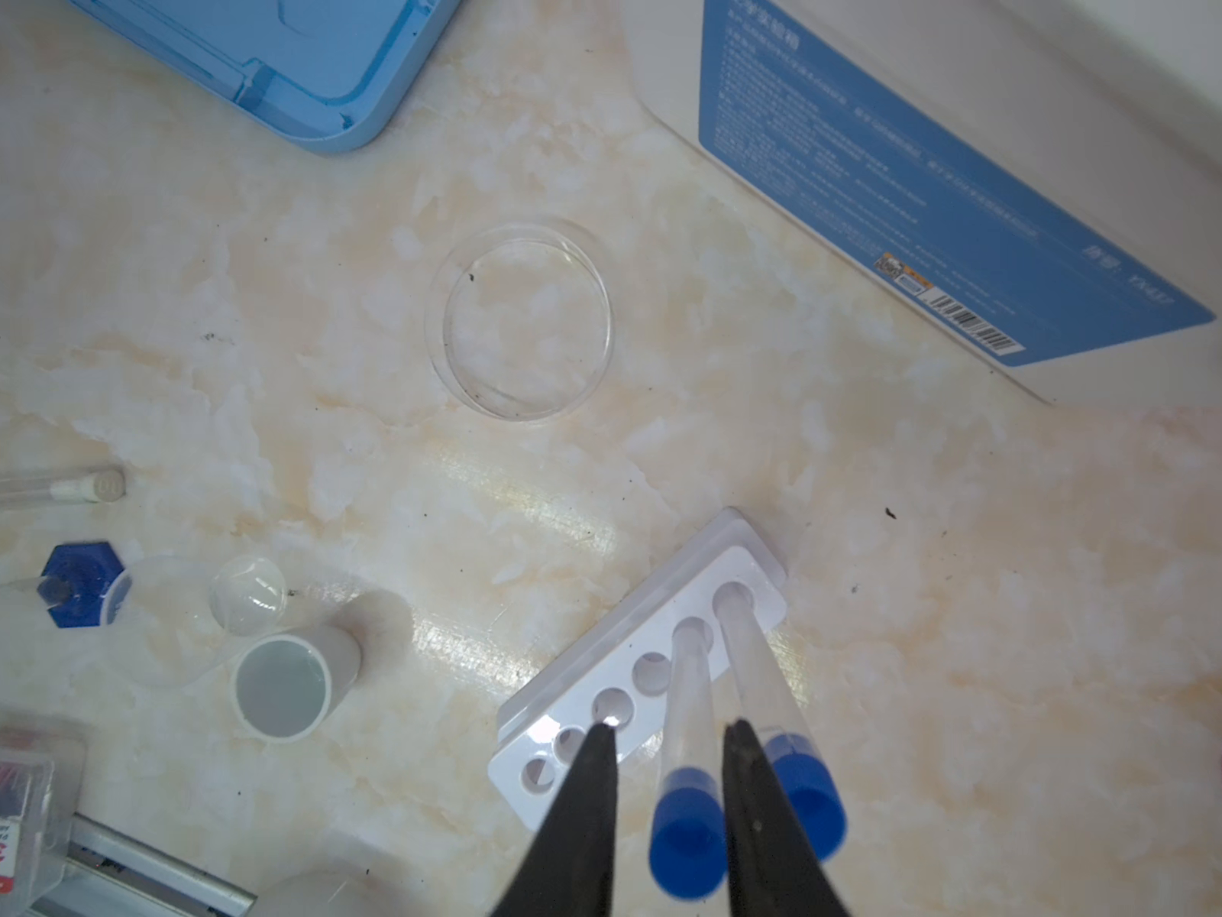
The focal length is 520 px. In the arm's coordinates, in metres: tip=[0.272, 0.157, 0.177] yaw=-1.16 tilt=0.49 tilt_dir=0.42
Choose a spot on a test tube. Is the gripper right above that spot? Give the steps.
Test tube: at (825, 813)
Going straight down, the gripper lands at: (660, 753)
Offset right in the image ≈ 0.027 m
Offset up in the image ≈ -0.002 m
Image right, in the arm's axes = (cos(yaw), sin(yaw)) = (cos(-1.16), sin(-1.16)) = (0.399, -0.917)
Image up, in the arm's axes = (-sin(yaw), cos(yaw)) = (0.917, 0.399)
Move = offset right × image right + offset up × image up = 0.027 × (0.399, -0.917) + (-0.002) × (0.917, 0.399) = (0.009, -0.026) m
New position = tip + move = (0.272, 0.157) + (0.009, -0.026) = (0.281, 0.131) m
Distance to move = √(0.009² + (-0.026)²) = 0.028 m
Lined up (within 0.02 m)? 0.028 ≥ 0.02, so no
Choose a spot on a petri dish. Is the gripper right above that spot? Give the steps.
Petri dish: at (519, 313)
Going straight down, the gripper lands at: (660, 753)
Offset right in the image ≈ -0.072 m
Offset up in the image ≈ 0.125 m
Image right, in the arm's axes = (cos(yaw), sin(yaw)) = (cos(-1.16), sin(-1.16)) = (0.399, -0.917)
Image up, in the arm's axes = (-sin(yaw), cos(yaw)) = (0.917, 0.399)
Move = offset right × image right + offset up × image up = -0.072 × (0.399, -0.917) + 0.125 × (0.917, 0.399) = (0.086, 0.116) m
New position = tip + move = (0.272, 0.157) + (0.086, 0.116) = (0.358, 0.273) m
Distance to move = √(0.086² + 0.116²) = 0.144 m
Lined up (within 0.02 m)? 0.144 ≥ 0.02, so no
